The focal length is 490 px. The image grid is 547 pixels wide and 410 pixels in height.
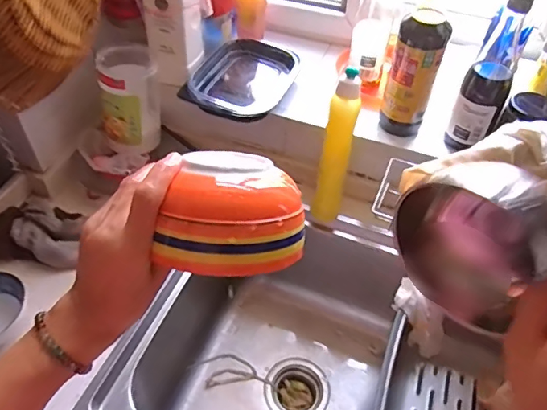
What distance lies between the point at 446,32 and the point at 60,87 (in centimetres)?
61.2

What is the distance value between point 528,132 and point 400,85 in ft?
0.917

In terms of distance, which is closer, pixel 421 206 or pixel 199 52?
pixel 421 206

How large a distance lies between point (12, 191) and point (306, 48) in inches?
23.95

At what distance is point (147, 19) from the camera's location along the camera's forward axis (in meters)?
0.783

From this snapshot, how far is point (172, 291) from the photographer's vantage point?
0.735 metres

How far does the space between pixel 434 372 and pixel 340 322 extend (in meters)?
0.203

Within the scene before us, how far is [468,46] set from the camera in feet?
2.687

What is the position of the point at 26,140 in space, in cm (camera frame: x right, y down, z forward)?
(-39.9, -10.5, 77.5)

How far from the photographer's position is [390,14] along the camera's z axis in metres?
0.804

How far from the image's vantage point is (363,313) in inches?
36.55

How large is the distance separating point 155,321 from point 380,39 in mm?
586

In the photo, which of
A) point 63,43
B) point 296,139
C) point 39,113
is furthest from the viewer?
point 296,139

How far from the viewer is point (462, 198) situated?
339 millimetres

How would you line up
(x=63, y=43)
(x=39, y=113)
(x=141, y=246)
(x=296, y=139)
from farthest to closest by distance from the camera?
(x=296, y=139) > (x=39, y=113) > (x=63, y=43) > (x=141, y=246)

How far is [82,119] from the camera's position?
877 mm

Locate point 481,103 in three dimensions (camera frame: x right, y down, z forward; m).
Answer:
(0.305, -0.150, 0.710)

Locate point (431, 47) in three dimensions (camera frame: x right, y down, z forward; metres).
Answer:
(0.221, -0.221, 0.675)

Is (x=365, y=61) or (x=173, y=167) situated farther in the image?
(x=365, y=61)

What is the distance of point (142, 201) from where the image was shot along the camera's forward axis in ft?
1.051

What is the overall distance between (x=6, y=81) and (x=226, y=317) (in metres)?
0.535

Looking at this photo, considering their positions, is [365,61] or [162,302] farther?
[365,61]

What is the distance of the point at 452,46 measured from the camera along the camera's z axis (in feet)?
2.703
